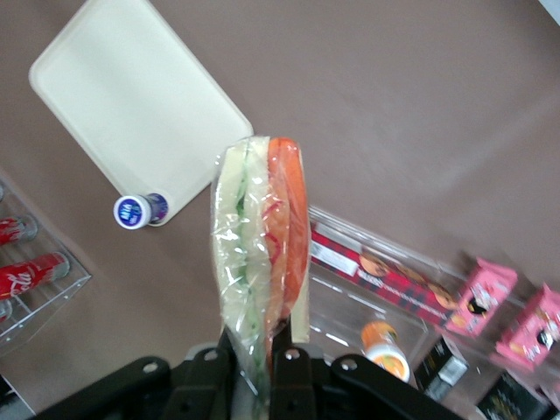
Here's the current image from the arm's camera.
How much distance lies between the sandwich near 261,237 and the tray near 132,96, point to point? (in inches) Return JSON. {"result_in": 22.4}
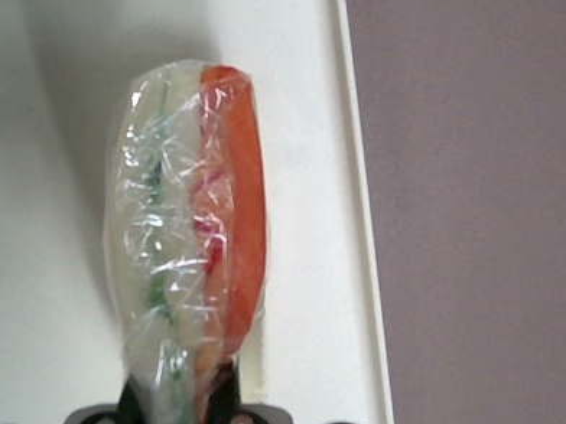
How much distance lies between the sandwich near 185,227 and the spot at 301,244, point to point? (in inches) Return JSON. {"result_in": 5.0}
